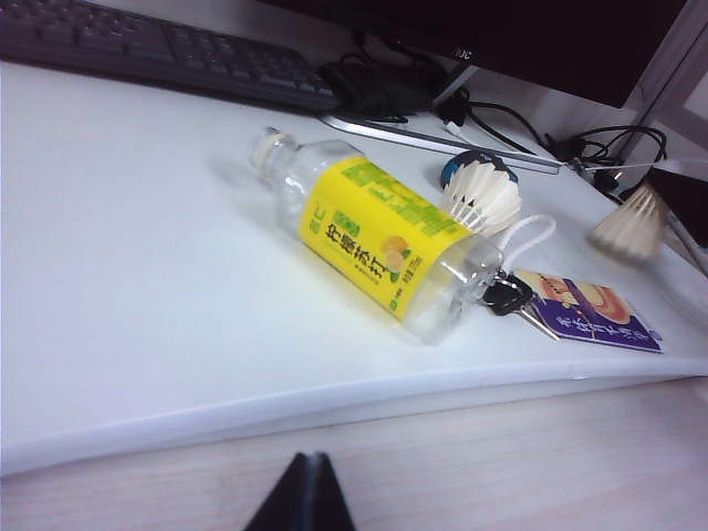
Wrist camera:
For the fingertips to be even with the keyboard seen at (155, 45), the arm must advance 38.5 cm.
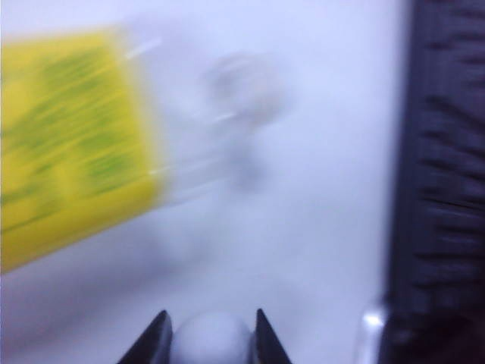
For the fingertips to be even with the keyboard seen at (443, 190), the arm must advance 14.0 cm.
